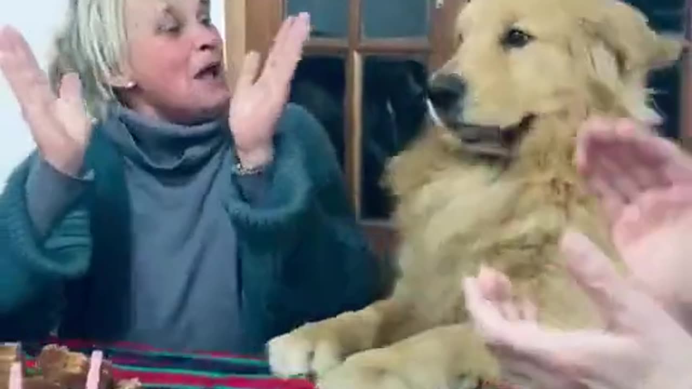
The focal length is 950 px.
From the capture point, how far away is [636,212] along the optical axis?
622 millimetres

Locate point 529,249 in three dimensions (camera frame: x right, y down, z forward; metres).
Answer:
(0.16, 0.05, 0.80)

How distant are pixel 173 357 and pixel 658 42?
54cm

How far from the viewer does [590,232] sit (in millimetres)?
749

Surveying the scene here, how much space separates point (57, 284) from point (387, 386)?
368 millimetres

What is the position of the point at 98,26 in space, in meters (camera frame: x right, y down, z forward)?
(-0.25, -0.17, 0.95)

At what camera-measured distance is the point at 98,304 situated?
975 mm

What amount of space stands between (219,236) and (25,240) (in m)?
0.19

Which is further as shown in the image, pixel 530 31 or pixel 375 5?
pixel 375 5

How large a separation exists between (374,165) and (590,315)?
330mm

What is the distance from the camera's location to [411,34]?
3.14 ft

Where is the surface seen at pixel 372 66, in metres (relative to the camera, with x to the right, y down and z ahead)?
(0.03, -0.13, 0.98)

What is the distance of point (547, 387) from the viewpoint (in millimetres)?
545

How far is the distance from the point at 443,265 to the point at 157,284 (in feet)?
0.99

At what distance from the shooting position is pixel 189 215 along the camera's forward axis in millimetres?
964

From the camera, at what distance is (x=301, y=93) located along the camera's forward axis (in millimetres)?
1003

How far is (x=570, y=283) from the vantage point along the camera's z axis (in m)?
0.77

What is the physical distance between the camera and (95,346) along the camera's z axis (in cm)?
96

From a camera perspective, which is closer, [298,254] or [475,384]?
[475,384]

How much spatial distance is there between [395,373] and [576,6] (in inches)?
13.7
